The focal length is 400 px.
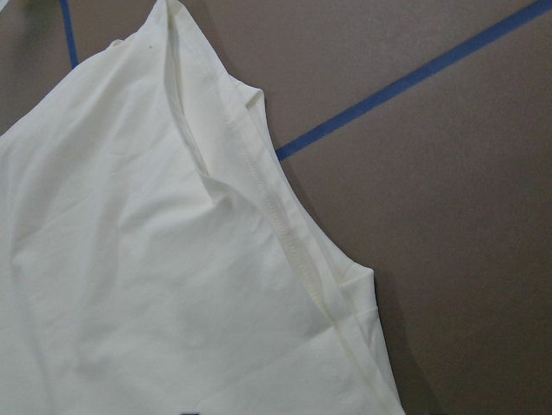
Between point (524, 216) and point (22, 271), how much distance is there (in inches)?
16.26

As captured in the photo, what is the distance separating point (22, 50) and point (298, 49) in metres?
0.37

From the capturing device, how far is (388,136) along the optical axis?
0.881 feet

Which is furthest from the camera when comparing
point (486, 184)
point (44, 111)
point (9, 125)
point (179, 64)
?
point (9, 125)

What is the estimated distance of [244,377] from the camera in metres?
0.27

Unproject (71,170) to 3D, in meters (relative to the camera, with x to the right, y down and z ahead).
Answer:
(-0.199, -0.036, 0.392)

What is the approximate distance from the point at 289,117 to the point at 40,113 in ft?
0.88

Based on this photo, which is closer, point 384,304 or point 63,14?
point 384,304

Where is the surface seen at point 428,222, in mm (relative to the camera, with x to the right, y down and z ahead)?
(93, 9, 245)

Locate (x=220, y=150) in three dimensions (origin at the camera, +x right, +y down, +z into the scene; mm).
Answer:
(-44, -46, 319)

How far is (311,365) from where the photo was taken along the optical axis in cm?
24.9

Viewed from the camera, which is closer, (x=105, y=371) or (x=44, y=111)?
(x=105, y=371)

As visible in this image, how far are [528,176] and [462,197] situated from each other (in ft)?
0.12

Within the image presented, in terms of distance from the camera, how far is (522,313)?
213 millimetres

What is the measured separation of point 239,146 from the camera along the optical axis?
0.31 meters

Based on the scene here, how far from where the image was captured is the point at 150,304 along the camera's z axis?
30.8 cm

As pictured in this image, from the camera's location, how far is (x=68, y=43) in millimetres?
453

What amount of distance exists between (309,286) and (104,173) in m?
0.23

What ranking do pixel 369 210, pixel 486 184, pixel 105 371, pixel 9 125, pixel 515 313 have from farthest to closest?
pixel 9 125
pixel 105 371
pixel 369 210
pixel 486 184
pixel 515 313

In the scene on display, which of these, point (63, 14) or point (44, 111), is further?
point (63, 14)

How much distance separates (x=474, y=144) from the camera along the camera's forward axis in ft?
0.80

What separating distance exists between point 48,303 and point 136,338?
10.5cm

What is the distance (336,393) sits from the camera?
23.9cm
